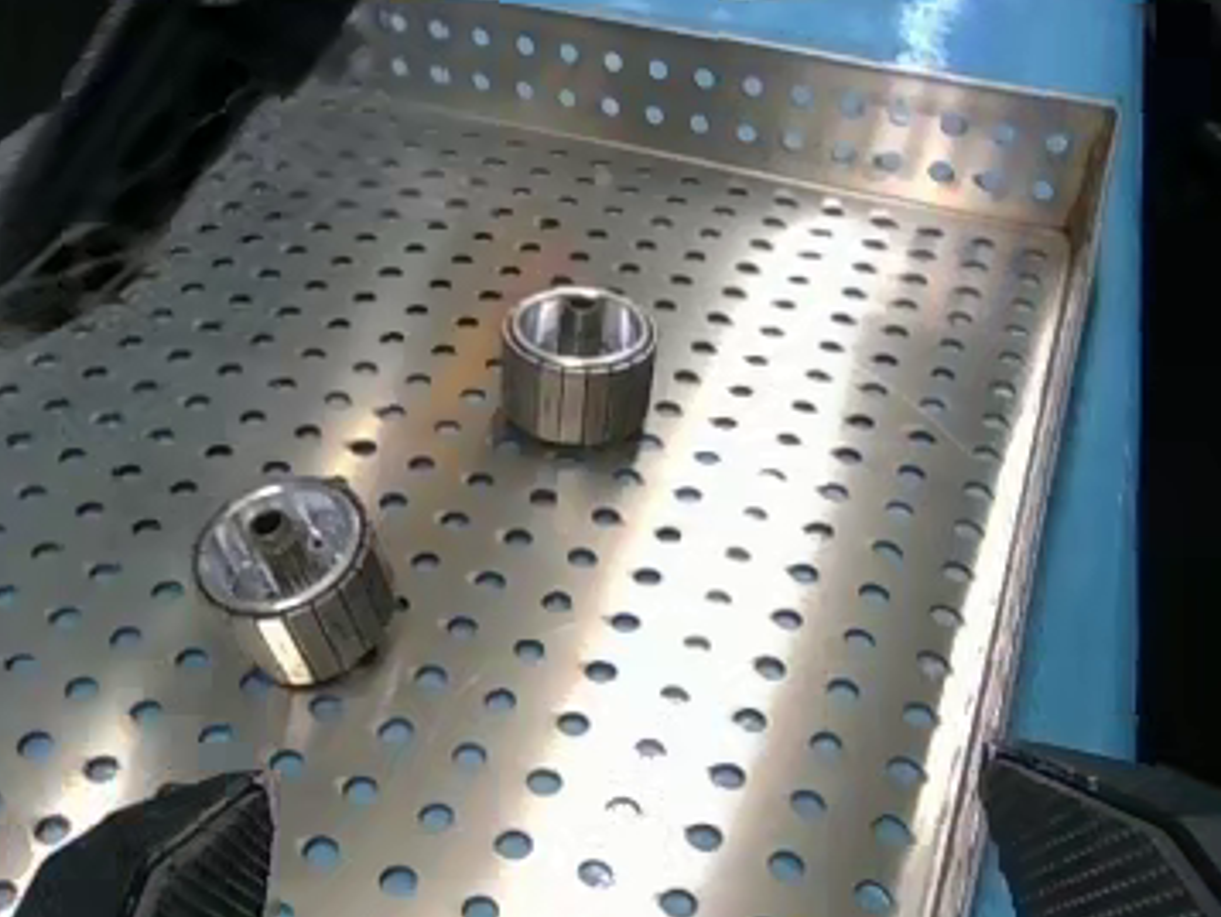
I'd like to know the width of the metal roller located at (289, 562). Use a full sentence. The width of the metal roller located at (289, 562) is 3.0cm.
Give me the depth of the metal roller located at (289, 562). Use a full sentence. The distance between the lens and the metal roller located at (289, 562) is 25.4cm.
